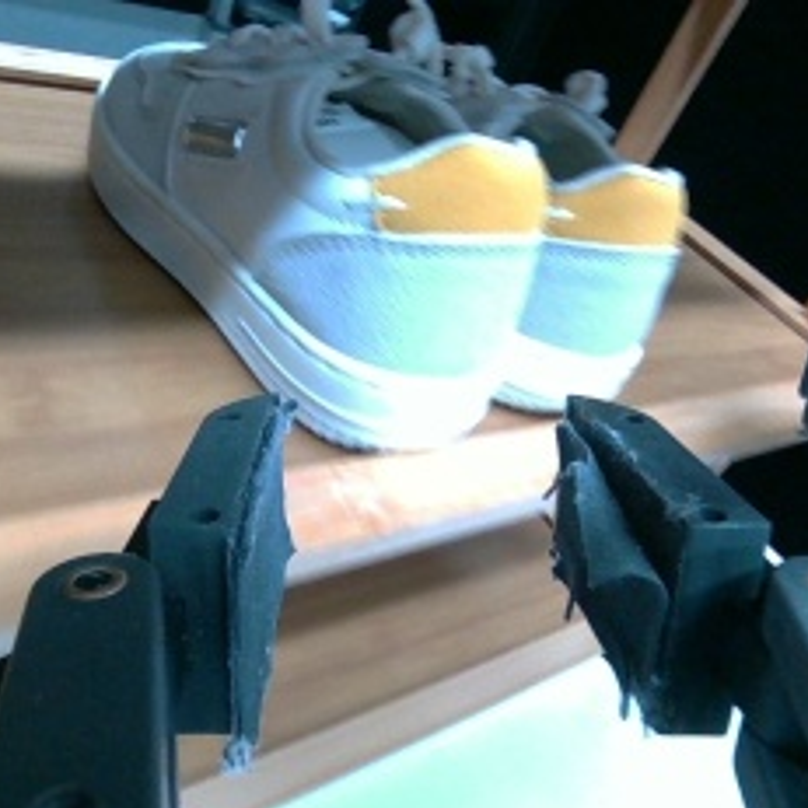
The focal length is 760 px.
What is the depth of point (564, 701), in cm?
38.2
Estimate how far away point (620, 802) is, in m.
0.352
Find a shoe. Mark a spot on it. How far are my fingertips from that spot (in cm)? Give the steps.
Where the fingertips would meet: at (425, 470), depth: about 11.4 cm
Shoe: at (337, 218), depth: about 15.2 cm
Ahead = object depth - fingertip depth = 15.2 - 11.4 = 3.8 cm
Right of the fingertips: about -1.4 cm
Down from the fingertips: about -4.8 cm
Distance = sqrt(ahead^2 + right^2 + down^2) = sqrt(3.8^2 + (-1.4)^2 + (-4.8)^2) = 6.3 cm
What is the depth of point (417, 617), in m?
0.381
